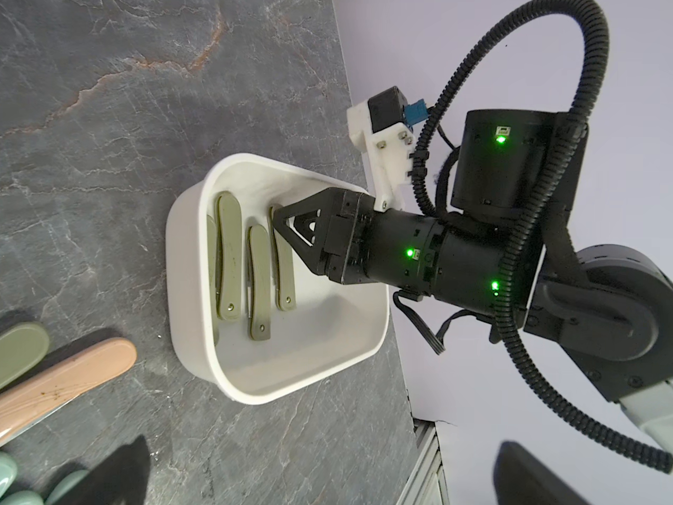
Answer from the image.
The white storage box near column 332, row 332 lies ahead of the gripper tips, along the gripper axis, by 26.1 centimeters.
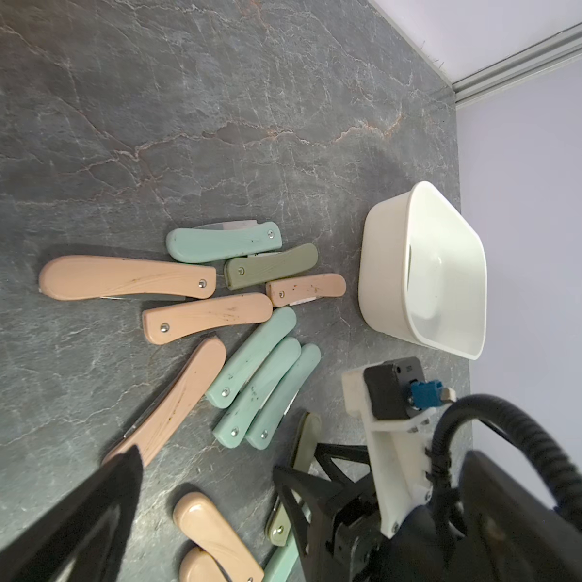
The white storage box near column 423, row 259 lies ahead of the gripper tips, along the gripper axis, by 39.0 centimeters.
